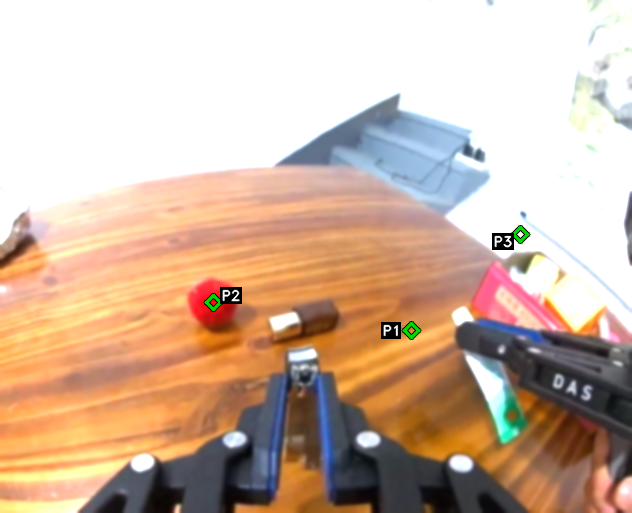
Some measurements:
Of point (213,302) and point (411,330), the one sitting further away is point (411,330).
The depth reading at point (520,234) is 116.3 centimeters.
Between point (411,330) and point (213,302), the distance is 18.0 centimeters.
